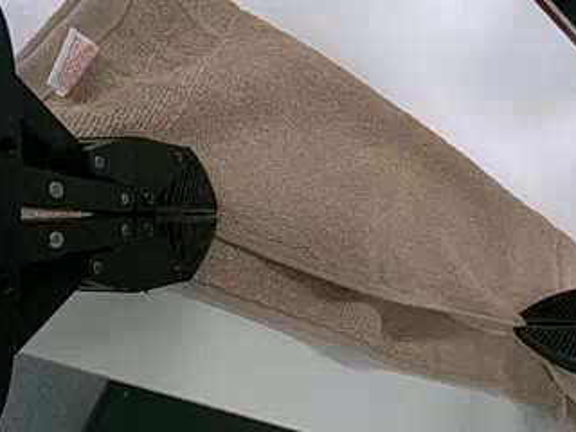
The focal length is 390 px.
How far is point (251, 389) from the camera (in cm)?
19.7
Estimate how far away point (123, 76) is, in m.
0.195
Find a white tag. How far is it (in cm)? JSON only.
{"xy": [72, 62], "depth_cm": 17.8}
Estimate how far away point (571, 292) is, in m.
0.288
